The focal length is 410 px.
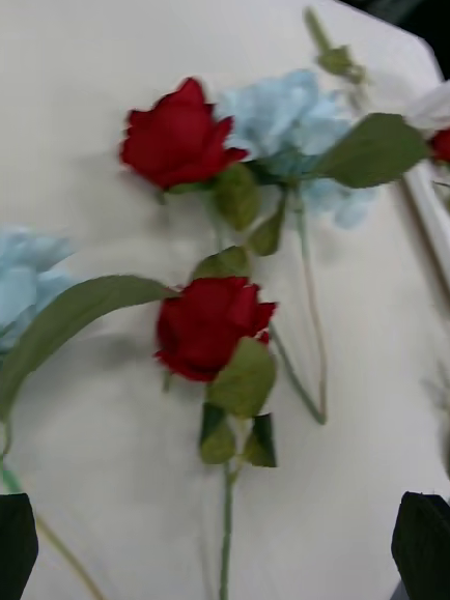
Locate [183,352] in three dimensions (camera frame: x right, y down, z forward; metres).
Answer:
(-0.027, 0.035, 0.265)

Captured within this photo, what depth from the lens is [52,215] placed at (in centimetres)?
27.4

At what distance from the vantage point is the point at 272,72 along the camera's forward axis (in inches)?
19.33

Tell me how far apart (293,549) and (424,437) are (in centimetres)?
26.0

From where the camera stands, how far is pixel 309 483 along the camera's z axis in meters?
0.36

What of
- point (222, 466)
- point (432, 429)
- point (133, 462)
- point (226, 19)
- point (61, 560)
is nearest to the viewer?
point (61, 560)

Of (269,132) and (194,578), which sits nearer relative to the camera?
(194,578)

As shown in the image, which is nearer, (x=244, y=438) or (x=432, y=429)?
(x=244, y=438)

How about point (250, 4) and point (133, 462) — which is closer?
point (133, 462)

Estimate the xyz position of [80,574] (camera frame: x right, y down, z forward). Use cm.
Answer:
(-8.4, 16.1, 23.1)

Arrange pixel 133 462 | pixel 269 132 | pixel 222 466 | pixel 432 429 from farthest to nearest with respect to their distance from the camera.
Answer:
pixel 432 429 → pixel 269 132 → pixel 222 466 → pixel 133 462

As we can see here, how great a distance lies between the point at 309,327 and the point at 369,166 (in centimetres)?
16.4

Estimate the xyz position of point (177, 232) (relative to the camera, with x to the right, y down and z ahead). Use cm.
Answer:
(-3.9, -5.6, 33.9)

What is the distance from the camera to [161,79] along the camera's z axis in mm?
371

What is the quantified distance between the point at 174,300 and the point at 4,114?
0.17m

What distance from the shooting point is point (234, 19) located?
0.47m

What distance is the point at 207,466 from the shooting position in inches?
11.90

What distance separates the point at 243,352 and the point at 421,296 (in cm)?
45.2

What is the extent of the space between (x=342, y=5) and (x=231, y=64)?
0.38 m

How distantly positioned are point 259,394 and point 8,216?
0.20m

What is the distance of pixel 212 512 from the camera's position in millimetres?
295

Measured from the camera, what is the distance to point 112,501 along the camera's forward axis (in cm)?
25.3

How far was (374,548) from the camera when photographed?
0.40 m
